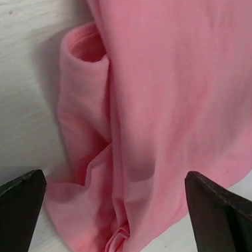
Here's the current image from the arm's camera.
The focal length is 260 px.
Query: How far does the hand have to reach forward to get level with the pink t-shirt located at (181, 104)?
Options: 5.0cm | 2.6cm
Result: 5.0cm
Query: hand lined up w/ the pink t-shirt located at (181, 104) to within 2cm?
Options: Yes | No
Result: No
